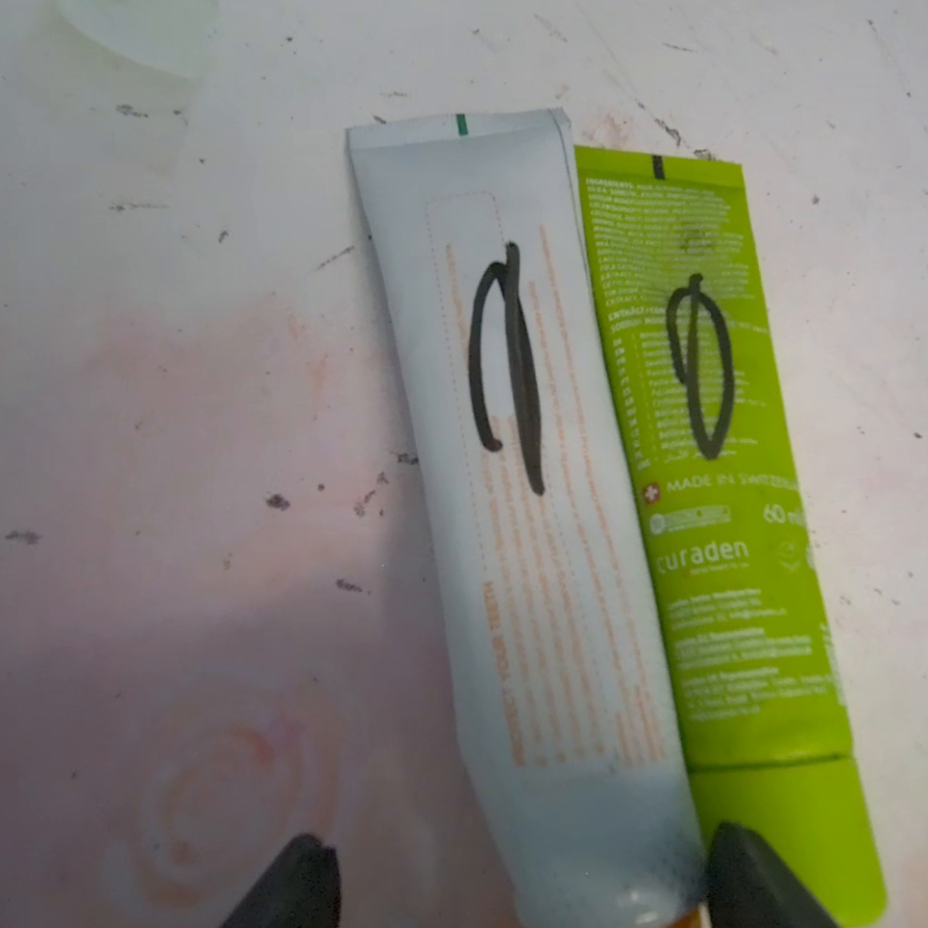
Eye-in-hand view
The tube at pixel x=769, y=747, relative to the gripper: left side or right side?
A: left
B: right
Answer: B
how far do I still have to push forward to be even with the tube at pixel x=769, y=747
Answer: 0.4 inches
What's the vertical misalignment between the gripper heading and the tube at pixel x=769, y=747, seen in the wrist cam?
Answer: 0.2 inches up
